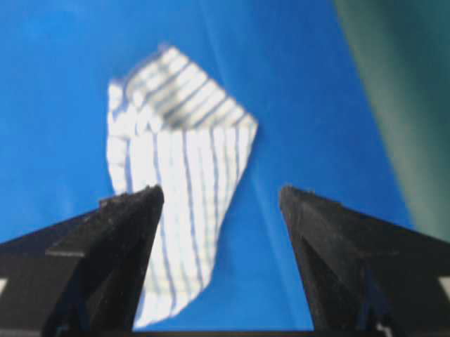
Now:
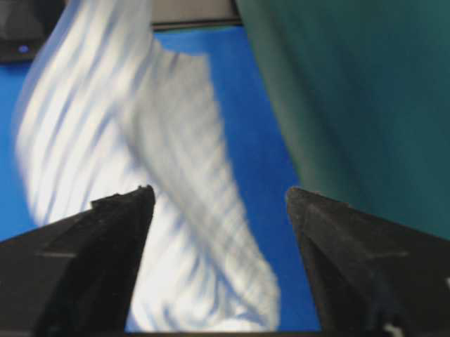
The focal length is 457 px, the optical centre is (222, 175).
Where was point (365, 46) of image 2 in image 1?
out of view
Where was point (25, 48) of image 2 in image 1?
out of view
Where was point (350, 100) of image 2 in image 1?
out of view
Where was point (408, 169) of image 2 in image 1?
out of view
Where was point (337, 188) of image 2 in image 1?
[398, 32]
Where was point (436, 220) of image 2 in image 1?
out of view
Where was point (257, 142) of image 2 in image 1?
out of view
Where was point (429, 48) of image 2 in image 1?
out of view
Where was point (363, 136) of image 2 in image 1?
out of view
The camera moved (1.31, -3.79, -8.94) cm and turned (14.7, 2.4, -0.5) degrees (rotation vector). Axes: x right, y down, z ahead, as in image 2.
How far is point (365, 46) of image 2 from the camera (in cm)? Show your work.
In image 1: out of view, so can't triangulate
Depth: about 49.8 cm
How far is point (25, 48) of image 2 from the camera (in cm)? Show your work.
In image 1: out of view, so can't triangulate
Depth: about 62.4 cm
